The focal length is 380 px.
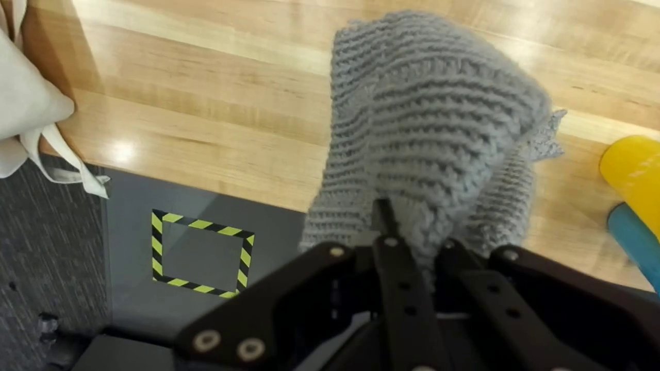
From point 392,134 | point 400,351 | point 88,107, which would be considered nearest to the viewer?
point 400,351

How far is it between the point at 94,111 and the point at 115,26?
105 millimetres

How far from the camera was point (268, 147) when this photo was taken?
446mm

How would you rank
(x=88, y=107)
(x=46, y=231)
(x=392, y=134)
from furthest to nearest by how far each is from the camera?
(x=46, y=231), (x=88, y=107), (x=392, y=134)

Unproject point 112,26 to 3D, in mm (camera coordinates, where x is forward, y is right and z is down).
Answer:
(394, -227, -166)

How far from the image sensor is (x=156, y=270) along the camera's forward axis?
1792 mm

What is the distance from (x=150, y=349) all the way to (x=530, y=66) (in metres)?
2.239

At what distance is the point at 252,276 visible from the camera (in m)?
1.767

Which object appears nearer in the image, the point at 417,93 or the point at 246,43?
the point at 417,93

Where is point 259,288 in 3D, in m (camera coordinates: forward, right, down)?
(0.100, -0.019, 0.027)

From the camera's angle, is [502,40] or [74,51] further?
[74,51]

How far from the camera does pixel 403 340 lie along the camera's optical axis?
76 mm

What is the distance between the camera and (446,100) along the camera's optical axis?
137 millimetres

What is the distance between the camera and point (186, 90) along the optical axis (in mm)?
421

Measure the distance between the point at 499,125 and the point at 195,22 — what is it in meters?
0.355

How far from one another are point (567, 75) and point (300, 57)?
10.82 inches

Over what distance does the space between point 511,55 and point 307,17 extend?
8.22 inches

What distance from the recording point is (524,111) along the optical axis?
0.129m

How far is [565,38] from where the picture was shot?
1.219 ft

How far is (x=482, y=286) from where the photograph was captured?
0.318 ft

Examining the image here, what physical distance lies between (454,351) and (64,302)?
2.402m

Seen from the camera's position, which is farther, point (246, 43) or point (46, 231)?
point (46, 231)

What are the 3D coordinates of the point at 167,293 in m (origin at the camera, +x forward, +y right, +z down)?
(1.864, -0.804, 0.534)
